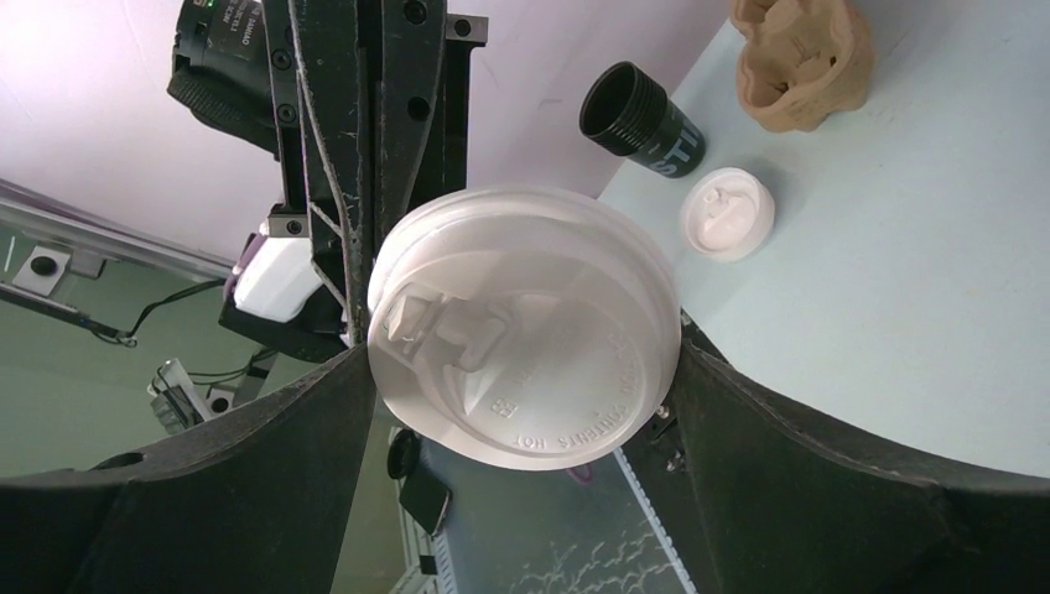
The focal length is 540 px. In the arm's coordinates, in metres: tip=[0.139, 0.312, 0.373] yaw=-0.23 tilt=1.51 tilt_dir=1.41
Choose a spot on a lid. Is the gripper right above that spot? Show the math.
Lid: pixel (526, 331)
Spot straight below the gripper: (524, 357)
Offset right in the picture ≈ 0.017 m
Offset up in the picture ≈ -0.004 m
Picture right, in the arm's axes = (cos(yaw), sin(yaw)) = (cos(-0.23), sin(-0.23)) = (0.974, -0.228)
Picture up, in the arm's axes = (-sin(yaw), cos(yaw)) = (0.228, 0.974)
Move = offset right · picture right + offset up · picture up = 0.017 · (0.974, -0.228) + (-0.004) · (0.228, 0.974) = (0.016, -0.008) m
New position = tip + move = (0.139, 0.312) + (0.016, -0.008) = (0.155, 0.304) m
Distance to move = √(0.016² + (-0.008)²) = 0.018 m
Lined up (within 0.02 m)? 0.018 < 0.02, so yes
